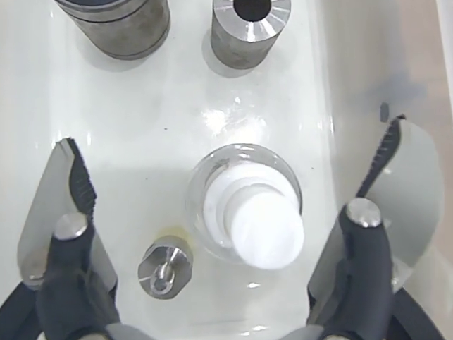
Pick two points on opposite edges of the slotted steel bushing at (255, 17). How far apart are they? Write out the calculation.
True size ≈ 3.6 cm
Opposite edges: (212, 16), (287, 19)
Size in pixels = sqrt((287 - 212)^2 + (19 - 16)^2) = 75 px
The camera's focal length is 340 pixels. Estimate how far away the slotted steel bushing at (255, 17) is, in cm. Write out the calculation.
Depth = focal length * true size / size in pixels = 340 * 3.6 / 75 = 16.3 cm
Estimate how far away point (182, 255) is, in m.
0.156
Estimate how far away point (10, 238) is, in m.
0.192
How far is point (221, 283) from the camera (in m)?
0.199
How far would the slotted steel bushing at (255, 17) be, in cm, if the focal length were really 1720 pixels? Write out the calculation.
Depth = focal length * true size / size in pixels = 1720 * 3.6 / 75 = 82.6 cm
